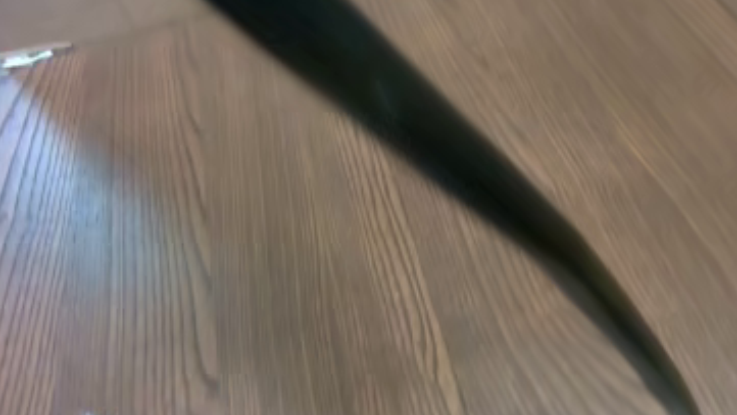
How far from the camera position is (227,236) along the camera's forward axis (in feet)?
1.91

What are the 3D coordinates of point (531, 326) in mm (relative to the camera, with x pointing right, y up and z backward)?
(118, -86, -466)

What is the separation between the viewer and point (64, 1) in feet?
2.51

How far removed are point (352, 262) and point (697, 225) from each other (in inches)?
10.80

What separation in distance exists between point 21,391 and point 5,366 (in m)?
0.03

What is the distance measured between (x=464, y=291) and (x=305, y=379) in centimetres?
13.1

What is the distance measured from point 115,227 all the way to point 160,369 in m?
0.16

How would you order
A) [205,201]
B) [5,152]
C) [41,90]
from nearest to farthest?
1. [205,201]
2. [5,152]
3. [41,90]

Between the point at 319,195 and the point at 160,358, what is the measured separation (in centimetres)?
18.0

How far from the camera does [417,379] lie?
18.10 inches

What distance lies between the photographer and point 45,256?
2.006 feet

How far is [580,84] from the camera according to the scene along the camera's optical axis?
60.8 centimetres

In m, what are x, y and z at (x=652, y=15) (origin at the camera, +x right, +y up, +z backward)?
(0.294, 0.200, -0.653)

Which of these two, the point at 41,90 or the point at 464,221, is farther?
the point at 41,90

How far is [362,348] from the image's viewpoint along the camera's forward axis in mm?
485

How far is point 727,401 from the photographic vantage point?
40.0 cm

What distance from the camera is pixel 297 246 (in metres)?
0.56

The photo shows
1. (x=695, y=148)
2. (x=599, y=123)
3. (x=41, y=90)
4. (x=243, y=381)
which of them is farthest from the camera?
(x=41, y=90)

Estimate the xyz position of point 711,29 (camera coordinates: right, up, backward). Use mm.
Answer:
(344, 179, -622)

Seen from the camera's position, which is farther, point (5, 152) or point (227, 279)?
point (5, 152)

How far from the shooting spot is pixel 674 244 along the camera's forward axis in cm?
48.1

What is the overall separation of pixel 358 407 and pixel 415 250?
13.3 centimetres

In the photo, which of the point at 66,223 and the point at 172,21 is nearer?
the point at 66,223
